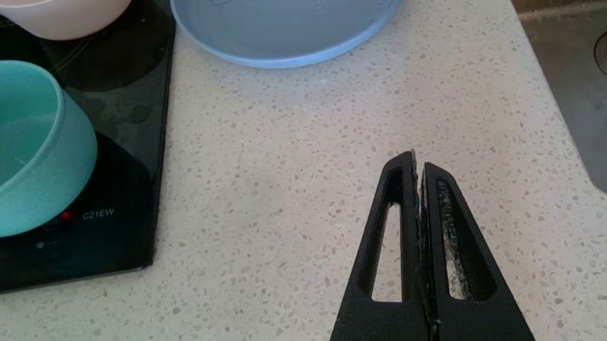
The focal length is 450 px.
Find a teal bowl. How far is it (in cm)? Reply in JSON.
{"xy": [13, 130], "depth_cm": 33.1}
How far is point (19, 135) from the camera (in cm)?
33.1
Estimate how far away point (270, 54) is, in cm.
36.4
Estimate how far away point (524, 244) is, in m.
0.28
